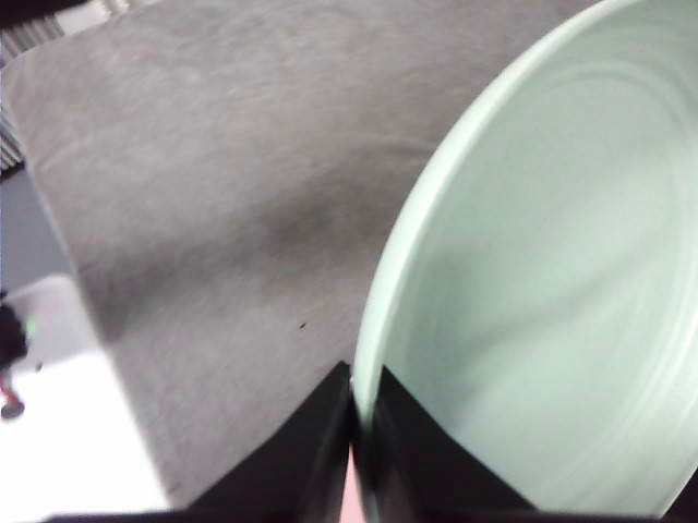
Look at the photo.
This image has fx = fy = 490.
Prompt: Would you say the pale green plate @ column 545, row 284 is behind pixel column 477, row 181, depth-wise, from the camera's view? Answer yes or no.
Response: yes

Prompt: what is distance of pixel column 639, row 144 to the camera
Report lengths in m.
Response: ~0.15 metres

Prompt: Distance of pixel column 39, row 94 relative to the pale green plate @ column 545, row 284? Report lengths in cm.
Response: ~63 centimetres

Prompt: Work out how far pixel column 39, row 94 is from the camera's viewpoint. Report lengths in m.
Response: ~0.57 metres

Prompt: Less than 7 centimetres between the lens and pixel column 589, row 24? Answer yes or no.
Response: no

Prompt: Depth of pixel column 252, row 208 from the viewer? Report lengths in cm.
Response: ~49 centimetres

